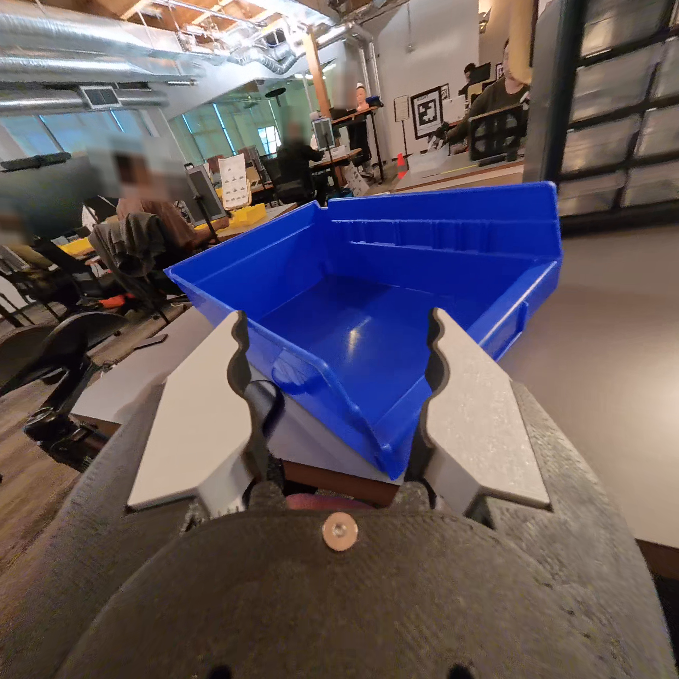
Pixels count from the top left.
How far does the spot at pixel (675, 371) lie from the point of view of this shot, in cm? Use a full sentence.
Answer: From the lens, the spot at pixel (675, 371) is about 17 centimeters away.
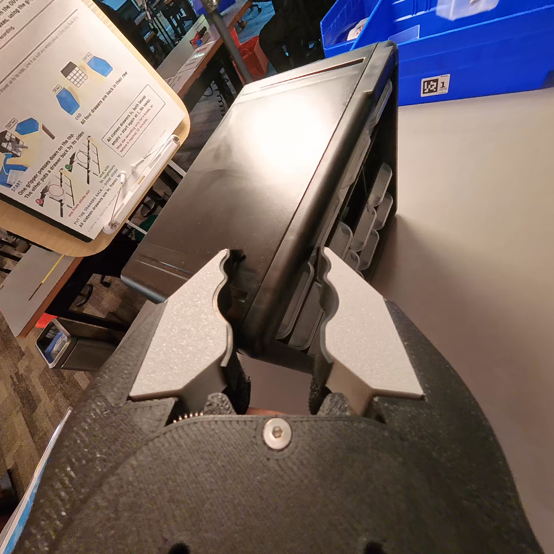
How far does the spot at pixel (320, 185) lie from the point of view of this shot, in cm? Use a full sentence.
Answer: From the lens, the spot at pixel (320, 185) is about 15 centimeters away.
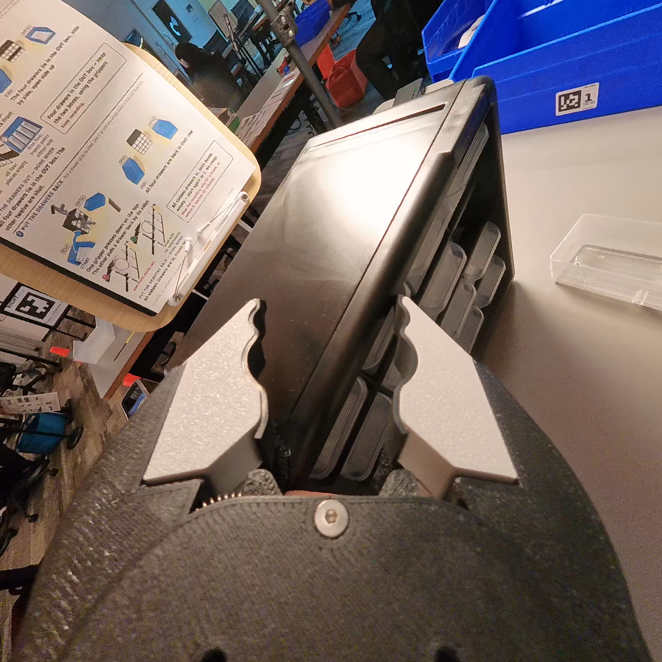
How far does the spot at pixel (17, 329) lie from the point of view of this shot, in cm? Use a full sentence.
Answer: From the lens, the spot at pixel (17, 329) is about 442 centimeters away.
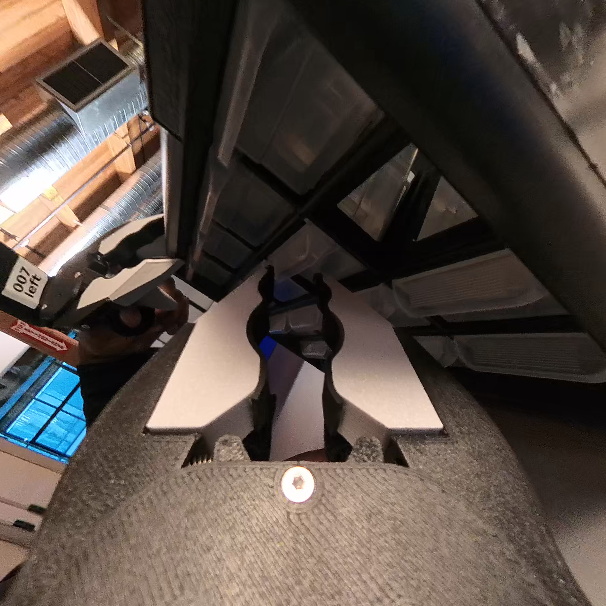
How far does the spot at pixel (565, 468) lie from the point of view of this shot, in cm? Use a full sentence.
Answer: From the lens, the spot at pixel (565, 468) is about 13 centimeters away.
